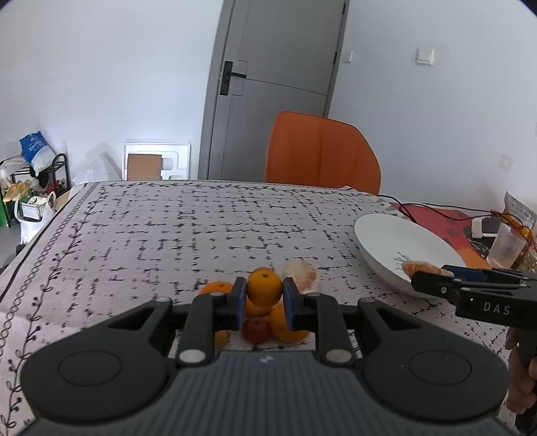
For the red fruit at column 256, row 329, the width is 2.5 cm.
